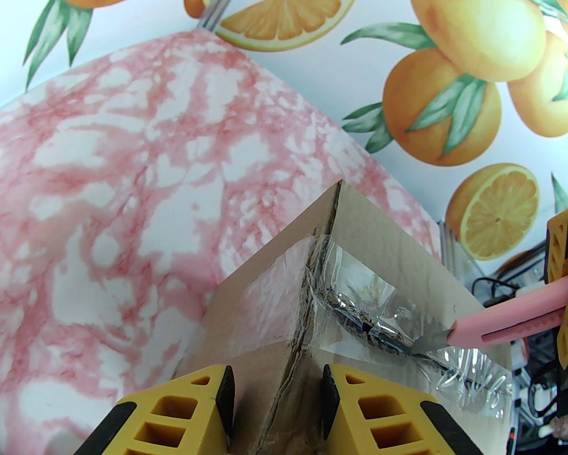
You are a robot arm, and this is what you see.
viewer distance to the pink utility knife at [500, 329] = 3.5 inches
camera depth of the spot at pixel [149, 148] = 11.7 inches
larger camera distance the spot at pixel [65, 416] or the spot at pixel [352, 379] = the spot at pixel [65, 416]
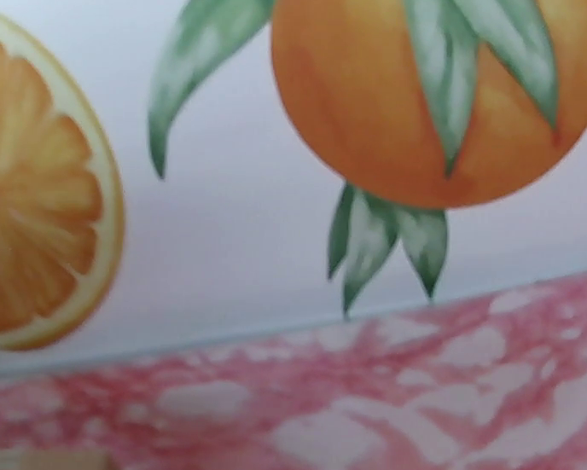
viewer distance to the spot at pixel [287, 115] = 16.6 inches
camera depth of the spot at pixel [25, 241] = 19.0 inches
larger camera distance the spot at pixel [160, 356] or the spot at pixel [460, 157] = the spot at pixel [160, 356]
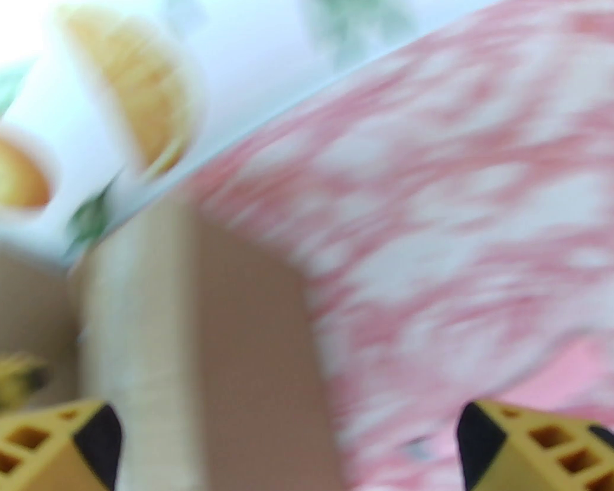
viewer distance to the box at [200, 370] = 8.3 inches
camera depth of the spot at pixel [282, 207] = 17.4 inches
larger camera distance the spot at pixel [367, 440] or the spot at pixel [255, 180] = the spot at pixel [255, 180]
